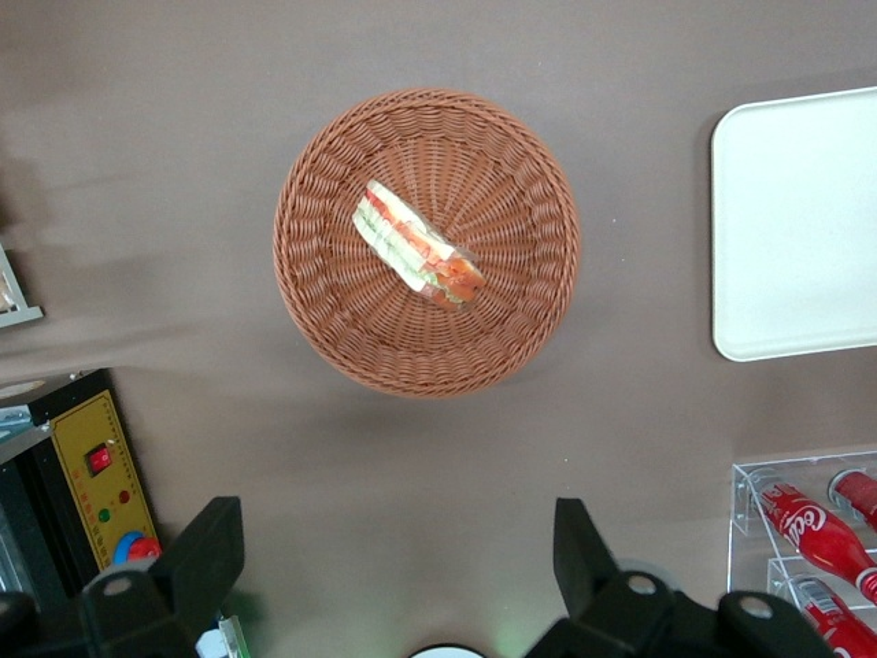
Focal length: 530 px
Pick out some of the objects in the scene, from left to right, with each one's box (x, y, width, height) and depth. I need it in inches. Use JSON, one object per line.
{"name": "black and yellow machine", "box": [0, 369, 160, 241], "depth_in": 20.0}
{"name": "brown wicker basket", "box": [274, 89, 306, 309], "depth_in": 21.0}
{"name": "wrapped sandwich", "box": [352, 180, 133, 130], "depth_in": 17.4}
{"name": "white tray", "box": [713, 88, 164, 273], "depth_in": 21.3}
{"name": "clear plastic bin", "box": [728, 451, 149, 180], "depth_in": 25.5}
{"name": "red Coca-Cola bottle", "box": [750, 469, 127, 134], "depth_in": 20.3}
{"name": "red Coca-Cola bottle", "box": [788, 576, 89, 82], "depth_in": 19.8}

